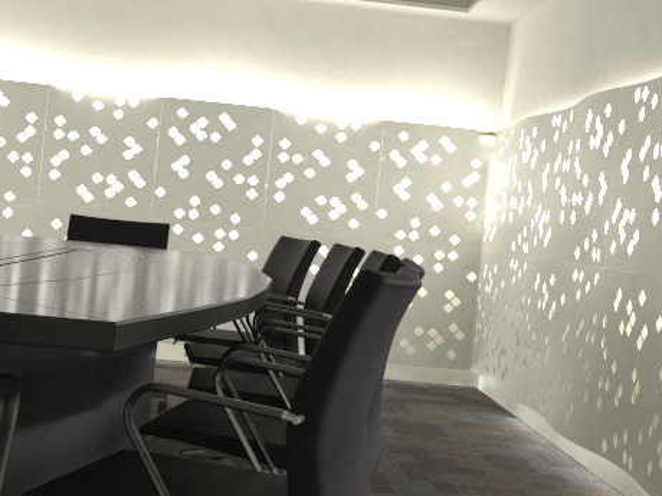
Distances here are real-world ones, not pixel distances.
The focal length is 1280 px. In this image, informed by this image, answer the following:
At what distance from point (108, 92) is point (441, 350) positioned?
88.7 inches

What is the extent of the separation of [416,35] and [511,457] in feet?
9.58

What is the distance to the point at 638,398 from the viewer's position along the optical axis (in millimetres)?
4048

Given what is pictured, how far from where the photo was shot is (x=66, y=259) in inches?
132

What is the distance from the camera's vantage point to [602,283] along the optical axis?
15.0ft

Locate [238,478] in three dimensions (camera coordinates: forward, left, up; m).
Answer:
(2.10, 0.15, -0.38)

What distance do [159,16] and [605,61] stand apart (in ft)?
9.20

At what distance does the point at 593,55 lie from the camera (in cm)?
522

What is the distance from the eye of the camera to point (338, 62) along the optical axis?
6985 millimetres

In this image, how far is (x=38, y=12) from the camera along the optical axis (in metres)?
6.87

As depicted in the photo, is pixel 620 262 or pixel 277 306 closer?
pixel 277 306

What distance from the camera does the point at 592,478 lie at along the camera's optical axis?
4.60 meters

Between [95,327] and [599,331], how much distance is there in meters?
3.11

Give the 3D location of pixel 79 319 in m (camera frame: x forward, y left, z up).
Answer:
(1.70, 0.33, -0.09)

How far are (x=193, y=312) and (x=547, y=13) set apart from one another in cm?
444

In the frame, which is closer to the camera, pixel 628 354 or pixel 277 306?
pixel 277 306

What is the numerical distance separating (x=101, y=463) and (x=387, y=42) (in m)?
5.16

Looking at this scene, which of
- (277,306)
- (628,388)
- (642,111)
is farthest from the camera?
(642,111)

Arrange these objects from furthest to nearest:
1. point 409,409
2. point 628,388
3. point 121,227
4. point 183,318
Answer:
point 409,409 → point 121,227 → point 628,388 → point 183,318

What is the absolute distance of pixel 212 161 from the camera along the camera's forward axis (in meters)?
6.81

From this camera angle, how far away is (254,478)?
2.13 meters

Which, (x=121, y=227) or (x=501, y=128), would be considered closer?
(x=121, y=227)

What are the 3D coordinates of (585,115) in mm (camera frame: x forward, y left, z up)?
(4945, -991, 517)
